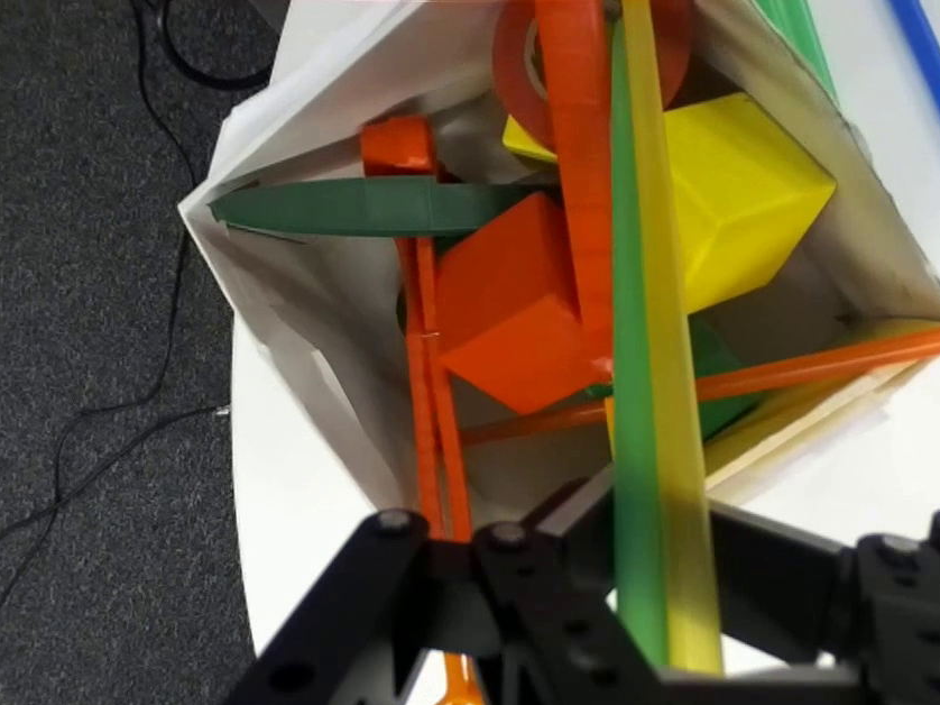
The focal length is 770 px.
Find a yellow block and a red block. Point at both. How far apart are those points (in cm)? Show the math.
Yellow block: pixel (753, 189), depth ≈ 23.3 cm
Red block: pixel (513, 349), depth ≈ 25.6 cm
Gap in the image plane ≈ 8.6 cm
Depth gap = 25.6 - 23.3 = 2.3 cm
Distance = √(gap in the image plane² + depth gap²) = √(8.6² + 2.3²) = 8.9 cm
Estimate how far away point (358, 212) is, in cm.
26.7
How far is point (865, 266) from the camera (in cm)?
26.1
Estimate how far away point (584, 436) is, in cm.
33.5
